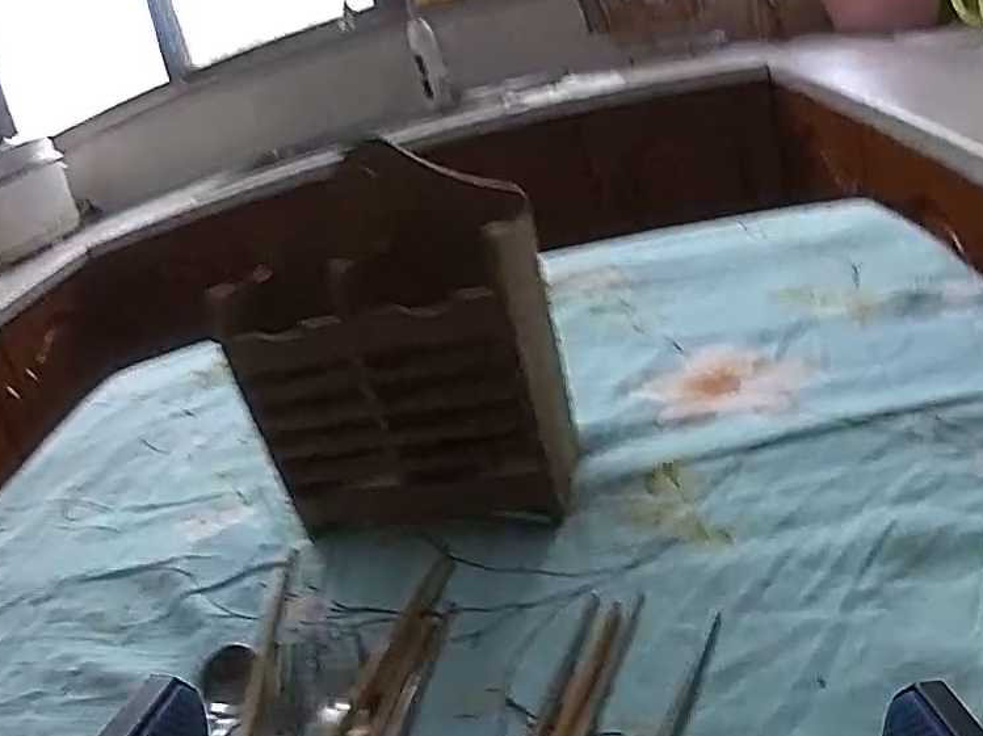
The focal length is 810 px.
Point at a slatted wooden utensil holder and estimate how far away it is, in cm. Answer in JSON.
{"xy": [398, 369], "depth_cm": 34.8}
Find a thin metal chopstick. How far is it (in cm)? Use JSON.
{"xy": [668, 730], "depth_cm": 25.8}
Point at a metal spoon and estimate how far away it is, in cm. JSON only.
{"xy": [223, 676], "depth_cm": 31.6}
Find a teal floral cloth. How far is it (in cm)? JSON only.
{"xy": [836, 445], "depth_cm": 37.3}
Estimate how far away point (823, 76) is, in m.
1.046
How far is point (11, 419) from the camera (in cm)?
124.0
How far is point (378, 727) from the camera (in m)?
0.284
